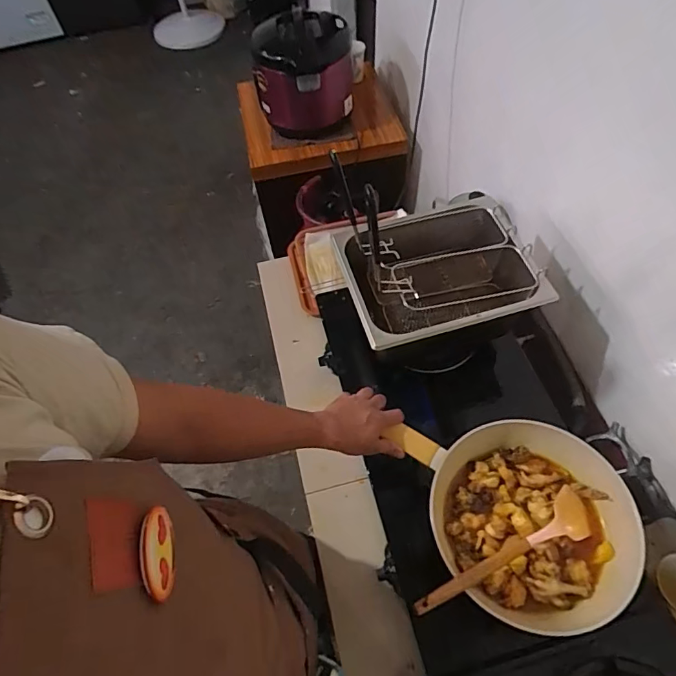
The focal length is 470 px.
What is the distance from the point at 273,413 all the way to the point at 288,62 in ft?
3.954

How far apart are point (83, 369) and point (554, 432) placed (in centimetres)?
67.3

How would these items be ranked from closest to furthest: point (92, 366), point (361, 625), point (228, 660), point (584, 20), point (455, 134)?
point (228, 660)
point (92, 366)
point (361, 625)
point (584, 20)
point (455, 134)

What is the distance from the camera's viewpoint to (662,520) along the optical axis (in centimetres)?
79.2

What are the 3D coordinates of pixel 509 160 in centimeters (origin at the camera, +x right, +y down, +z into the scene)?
(51.4, -53.2, 141.5)

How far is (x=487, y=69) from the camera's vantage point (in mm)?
1286

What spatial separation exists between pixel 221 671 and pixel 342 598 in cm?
56.8

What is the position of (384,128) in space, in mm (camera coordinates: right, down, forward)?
(153, -684, 1542)

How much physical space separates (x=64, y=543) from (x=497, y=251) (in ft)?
2.636

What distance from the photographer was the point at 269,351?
182.3 cm

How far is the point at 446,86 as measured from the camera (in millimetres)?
1423

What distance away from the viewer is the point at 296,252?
116.8cm

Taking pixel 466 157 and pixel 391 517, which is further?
pixel 466 157

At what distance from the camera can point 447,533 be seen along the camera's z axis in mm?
710

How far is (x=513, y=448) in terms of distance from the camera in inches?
29.95

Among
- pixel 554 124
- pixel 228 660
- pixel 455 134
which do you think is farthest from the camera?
pixel 455 134

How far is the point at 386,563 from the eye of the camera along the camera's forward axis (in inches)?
31.63

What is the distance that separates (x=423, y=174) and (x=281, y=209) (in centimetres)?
51.6

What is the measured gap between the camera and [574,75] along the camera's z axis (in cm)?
122.9

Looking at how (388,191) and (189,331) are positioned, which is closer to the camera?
(388,191)

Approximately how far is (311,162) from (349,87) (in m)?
0.350

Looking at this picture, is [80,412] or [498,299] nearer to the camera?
[80,412]

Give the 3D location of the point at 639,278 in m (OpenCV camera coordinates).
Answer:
(0.497, -0.098, 0.778)
